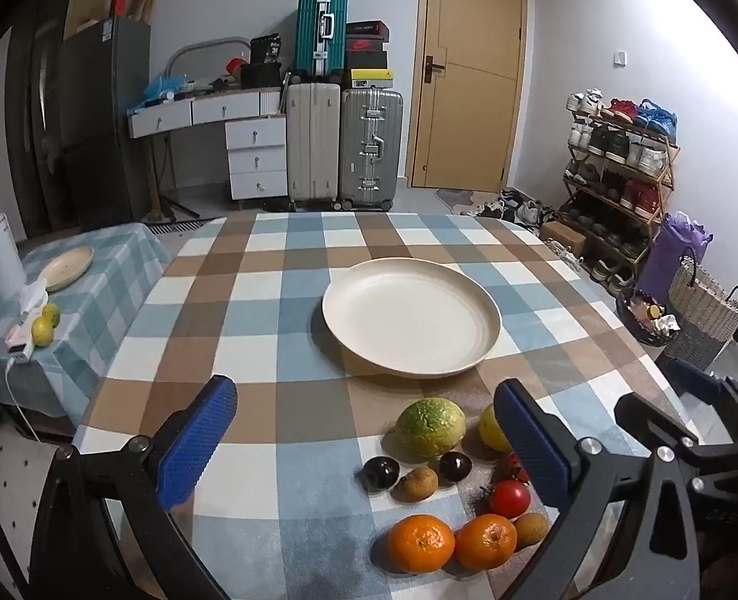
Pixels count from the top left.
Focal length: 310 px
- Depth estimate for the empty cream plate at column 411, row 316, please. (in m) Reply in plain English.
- In this image, the depth of the empty cream plate at column 411, row 316 is roughly 0.42m.
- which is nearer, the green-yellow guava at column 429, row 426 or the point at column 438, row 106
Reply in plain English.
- When the green-yellow guava at column 429, row 426 and the point at column 438, row 106 are compared by distance to the camera, the closer is the green-yellow guava at column 429, row 426.
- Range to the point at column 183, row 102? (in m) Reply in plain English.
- The estimated depth of the point at column 183, row 102 from the camera is 1.45m.
